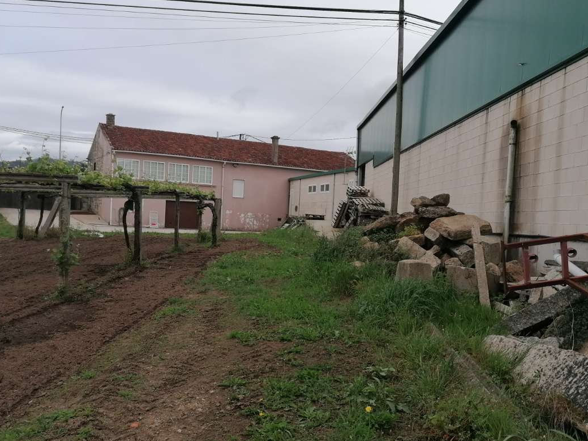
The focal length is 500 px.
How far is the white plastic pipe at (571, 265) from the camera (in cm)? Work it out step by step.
Endpoints: (555, 254), (584, 276)
True span ≈ 39.7 cm
Span in the image = sqrt((584 - 555)^2 + (276 - 254)^2) = 36 px
Distance = focal length * true span / span in the image = 500 * 39.7 / 36 = 551.4 cm
